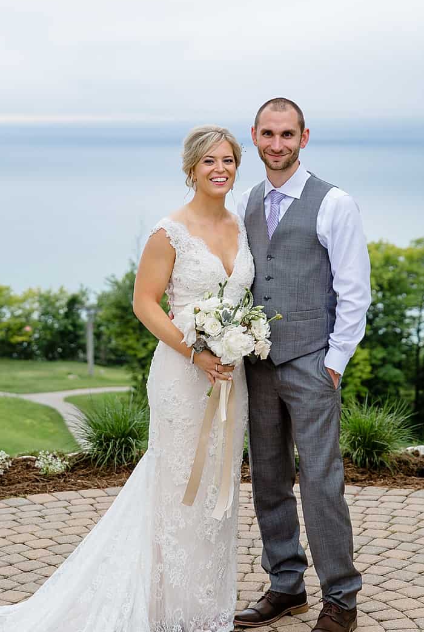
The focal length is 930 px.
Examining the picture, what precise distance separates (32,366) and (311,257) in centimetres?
1723

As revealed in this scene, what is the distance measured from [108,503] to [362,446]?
209 cm

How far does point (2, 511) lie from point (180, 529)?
7.71 feet

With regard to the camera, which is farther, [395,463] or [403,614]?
[395,463]

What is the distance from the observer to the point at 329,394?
13.7 feet

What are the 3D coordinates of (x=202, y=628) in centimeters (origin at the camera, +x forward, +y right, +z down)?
(436, -5, 147)

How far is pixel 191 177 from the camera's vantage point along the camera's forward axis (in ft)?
13.9

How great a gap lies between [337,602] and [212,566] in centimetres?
60

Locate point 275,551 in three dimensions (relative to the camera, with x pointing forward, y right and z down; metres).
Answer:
(4.58, 0.31, 1.16)

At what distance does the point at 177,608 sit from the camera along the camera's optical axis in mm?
4314

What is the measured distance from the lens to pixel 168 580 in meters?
4.30

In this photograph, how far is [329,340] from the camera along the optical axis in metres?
4.15

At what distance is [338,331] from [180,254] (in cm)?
78

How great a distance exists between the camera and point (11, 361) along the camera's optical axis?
825 inches

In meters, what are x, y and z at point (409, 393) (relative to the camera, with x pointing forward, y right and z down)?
(23.18, 4.96, 1.94)

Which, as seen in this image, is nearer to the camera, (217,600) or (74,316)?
(217,600)

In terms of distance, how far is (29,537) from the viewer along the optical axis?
5.73 metres

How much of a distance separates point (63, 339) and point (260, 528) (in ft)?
54.3

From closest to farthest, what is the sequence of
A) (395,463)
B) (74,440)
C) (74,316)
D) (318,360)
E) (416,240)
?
(318,360)
(395,463)
(74,440)
(74,316)
(416,240)

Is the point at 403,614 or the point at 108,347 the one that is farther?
the point at 108,347

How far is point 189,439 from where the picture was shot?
168 inches

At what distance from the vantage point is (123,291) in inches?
469

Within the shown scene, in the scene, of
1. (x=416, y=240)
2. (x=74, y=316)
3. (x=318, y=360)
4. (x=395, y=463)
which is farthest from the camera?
(x=416, y=240)
